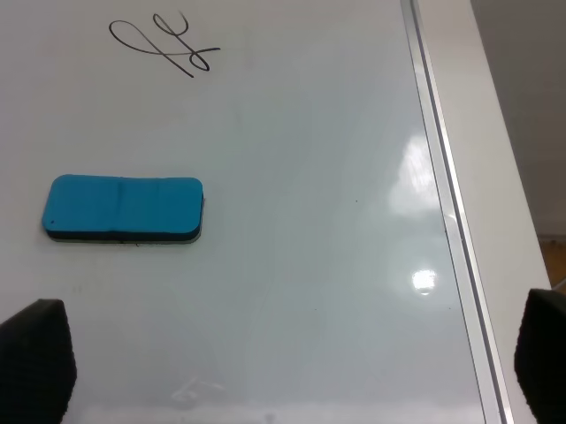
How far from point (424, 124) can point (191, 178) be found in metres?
0.219

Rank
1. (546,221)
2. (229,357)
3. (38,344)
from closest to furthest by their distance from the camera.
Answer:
(38,344)
(229,357)
(546,221)

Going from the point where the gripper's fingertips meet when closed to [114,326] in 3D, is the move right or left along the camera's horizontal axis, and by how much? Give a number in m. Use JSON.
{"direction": "left", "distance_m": 0.114}

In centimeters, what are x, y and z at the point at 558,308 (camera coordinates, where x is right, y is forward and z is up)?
(5.6, 10.8, -1.9)

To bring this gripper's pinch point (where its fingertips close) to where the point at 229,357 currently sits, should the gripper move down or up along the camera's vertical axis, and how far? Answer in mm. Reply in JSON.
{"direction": "down", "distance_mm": 61}

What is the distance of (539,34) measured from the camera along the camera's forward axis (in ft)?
2.418

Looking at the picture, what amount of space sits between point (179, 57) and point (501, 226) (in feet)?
1.046

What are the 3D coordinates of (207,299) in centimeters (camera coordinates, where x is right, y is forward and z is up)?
(-5.1, 36.5, -5.8)

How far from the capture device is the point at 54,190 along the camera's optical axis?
380 mm

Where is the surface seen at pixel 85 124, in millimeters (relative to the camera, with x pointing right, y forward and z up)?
(-162, 444, 75)

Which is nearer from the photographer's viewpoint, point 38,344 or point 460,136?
point 38,344

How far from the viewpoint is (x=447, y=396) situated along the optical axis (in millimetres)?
336

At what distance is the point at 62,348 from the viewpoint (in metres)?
0.112

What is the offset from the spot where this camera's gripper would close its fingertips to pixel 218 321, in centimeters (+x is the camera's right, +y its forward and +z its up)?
(-4.6, 23.7, -4.0)

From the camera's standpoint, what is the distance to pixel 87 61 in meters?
0.487

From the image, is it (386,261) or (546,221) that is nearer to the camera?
(386,261)

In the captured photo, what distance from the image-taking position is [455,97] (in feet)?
1.640

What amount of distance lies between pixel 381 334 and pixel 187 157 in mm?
206

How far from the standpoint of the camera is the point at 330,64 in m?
0.511

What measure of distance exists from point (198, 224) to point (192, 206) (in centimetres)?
1.5

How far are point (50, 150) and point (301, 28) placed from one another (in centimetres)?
26.9

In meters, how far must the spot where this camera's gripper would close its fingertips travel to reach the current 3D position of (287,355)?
0.234

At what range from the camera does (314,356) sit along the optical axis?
0.346 meters

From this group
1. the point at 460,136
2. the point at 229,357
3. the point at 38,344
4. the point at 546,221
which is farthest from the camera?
the point at 546,221

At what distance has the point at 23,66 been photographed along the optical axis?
0.478m

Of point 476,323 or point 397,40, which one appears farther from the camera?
point 397,40

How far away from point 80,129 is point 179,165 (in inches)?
3.50
